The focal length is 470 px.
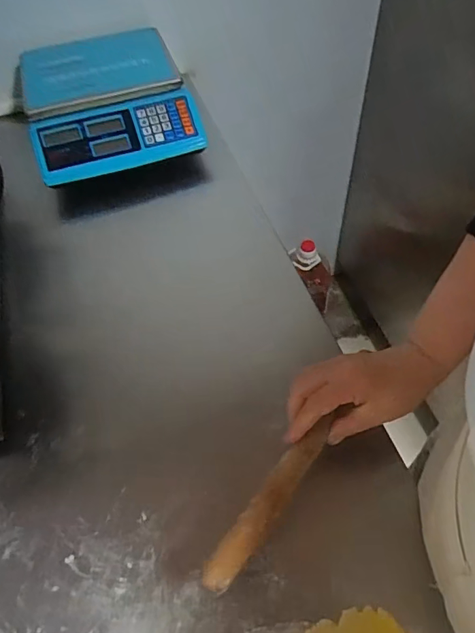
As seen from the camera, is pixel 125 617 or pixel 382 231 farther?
pixel 382 231

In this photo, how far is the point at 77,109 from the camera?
2.613 feet

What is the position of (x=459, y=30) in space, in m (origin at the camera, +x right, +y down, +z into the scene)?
(0.493, -0.634, 1.036)

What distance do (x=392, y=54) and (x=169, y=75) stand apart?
0.515 meters

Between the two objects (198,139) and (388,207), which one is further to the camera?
(388,207)

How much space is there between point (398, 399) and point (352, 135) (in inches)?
41.45

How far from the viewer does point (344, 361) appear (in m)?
0.449

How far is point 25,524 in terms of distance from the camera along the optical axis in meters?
0.477

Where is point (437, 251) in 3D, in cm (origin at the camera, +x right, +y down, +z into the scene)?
(74.5, -24.2, 174.1)

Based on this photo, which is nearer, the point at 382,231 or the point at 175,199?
the point at 175,199

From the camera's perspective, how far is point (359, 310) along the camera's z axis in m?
1.931

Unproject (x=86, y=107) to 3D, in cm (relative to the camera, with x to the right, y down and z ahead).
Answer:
(-25.9, -35.6, 79.8)

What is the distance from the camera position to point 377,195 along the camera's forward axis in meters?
1.533

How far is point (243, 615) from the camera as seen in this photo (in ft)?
1.378

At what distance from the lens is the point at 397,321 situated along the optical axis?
6.415ft

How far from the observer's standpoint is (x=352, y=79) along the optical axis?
108.5 cm

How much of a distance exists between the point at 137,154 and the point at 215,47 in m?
0.430

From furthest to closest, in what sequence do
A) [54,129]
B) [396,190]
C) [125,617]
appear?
1. [396,190]
2. [54,129]
3. [125,617]

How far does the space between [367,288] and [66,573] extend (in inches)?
63.53

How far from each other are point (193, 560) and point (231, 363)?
0.292m

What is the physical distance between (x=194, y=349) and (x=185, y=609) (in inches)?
13.29

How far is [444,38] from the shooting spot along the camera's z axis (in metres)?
1.038

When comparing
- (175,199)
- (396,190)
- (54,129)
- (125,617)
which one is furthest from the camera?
(396,190)
